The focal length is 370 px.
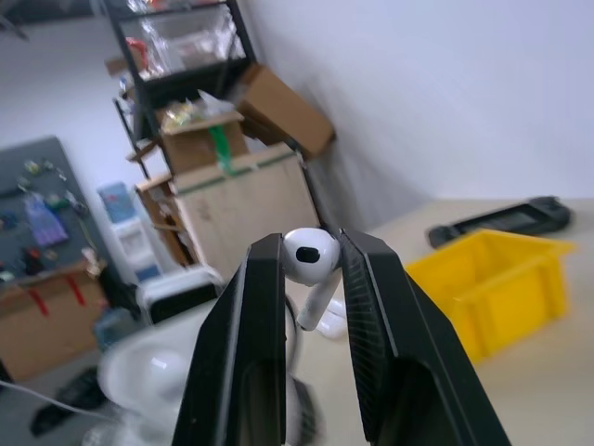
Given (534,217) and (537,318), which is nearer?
(537,318)

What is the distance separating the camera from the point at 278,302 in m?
0.067

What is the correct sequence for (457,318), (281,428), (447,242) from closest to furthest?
1. (281,428)
2. (457,318)
3. (447,242)

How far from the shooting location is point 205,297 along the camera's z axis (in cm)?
21.2

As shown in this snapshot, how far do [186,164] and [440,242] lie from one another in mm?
784

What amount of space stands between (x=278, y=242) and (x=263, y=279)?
2.1 centimetres

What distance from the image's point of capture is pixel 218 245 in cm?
114.9

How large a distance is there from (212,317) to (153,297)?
0.151 meters

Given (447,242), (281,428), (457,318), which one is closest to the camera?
(281,428)

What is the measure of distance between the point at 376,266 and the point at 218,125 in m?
1.116

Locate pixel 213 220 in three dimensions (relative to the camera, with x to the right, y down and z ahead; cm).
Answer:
(-24.0, -0.7, 114.1)

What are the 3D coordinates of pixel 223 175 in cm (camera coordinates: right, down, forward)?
(-21.1, -14.9, 114.3)

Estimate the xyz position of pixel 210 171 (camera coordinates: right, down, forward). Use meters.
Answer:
(-0.248, -0.159, 1.126)

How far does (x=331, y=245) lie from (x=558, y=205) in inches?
25.73

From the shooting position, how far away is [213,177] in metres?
1.131

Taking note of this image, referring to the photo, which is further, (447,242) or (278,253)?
(447,242)

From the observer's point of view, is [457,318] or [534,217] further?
[534,217]

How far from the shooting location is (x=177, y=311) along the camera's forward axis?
20.5cm

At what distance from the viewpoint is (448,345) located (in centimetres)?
6.2

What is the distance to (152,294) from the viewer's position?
0.676ft

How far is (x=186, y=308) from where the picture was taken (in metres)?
0.207

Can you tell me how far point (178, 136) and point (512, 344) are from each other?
39.07 inches

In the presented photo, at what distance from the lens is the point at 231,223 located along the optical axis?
1163 millimetres
